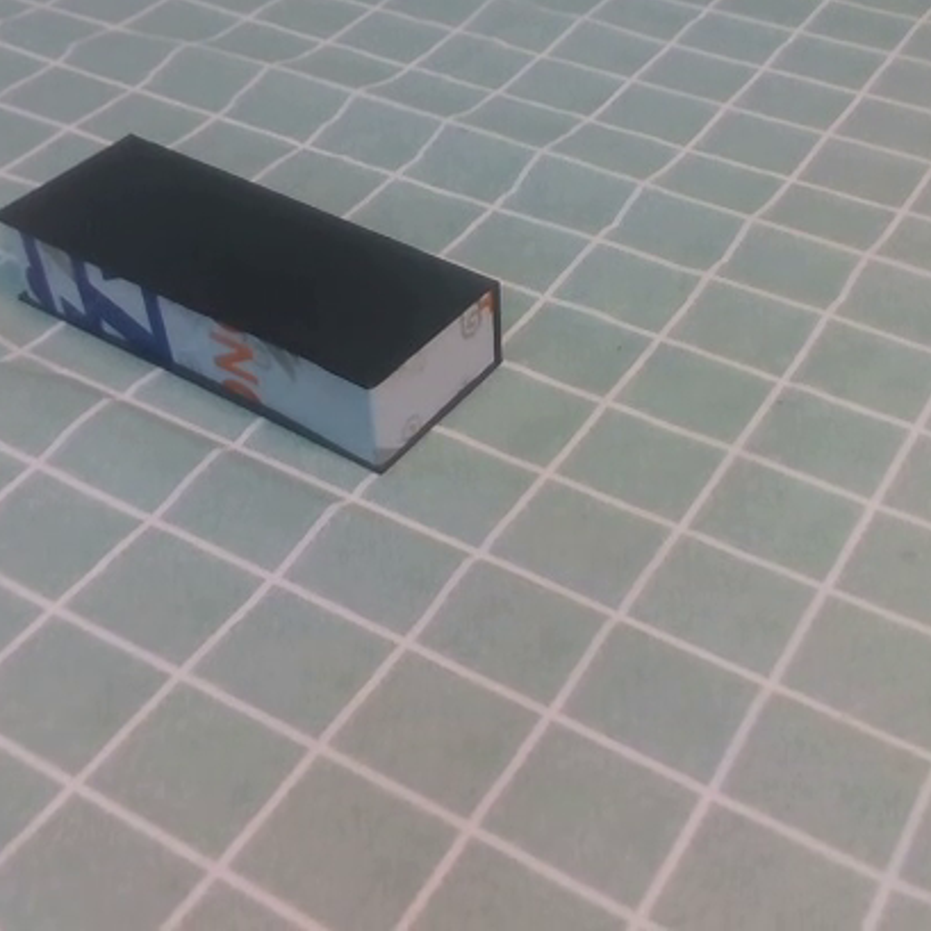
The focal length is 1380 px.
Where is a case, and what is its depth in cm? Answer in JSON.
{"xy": [251, 294], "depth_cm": 47.2}
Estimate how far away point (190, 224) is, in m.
0.50
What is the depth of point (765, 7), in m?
0.72
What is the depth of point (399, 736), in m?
0.39
